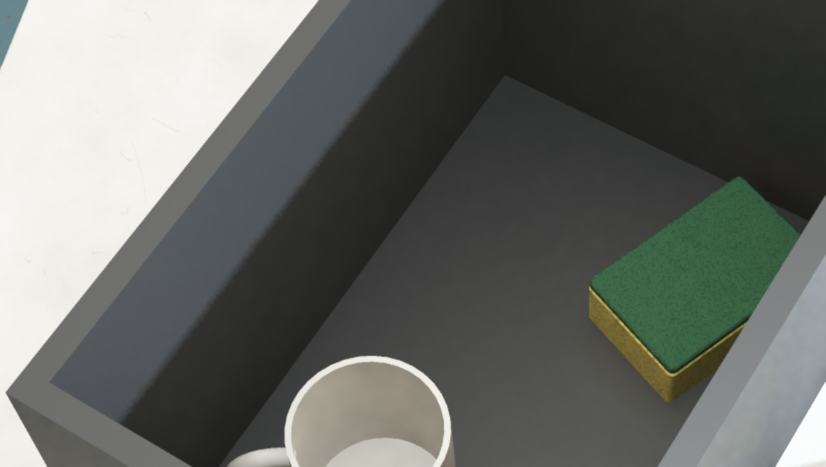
- the sponge at (692, 287) distance to camera (millimeters): 1021
- dist the point at (717, 7) to the sponge at (692, 287) (millimeters): 147
- camera-to-point at (635, 256) distance (millimeters): 1033
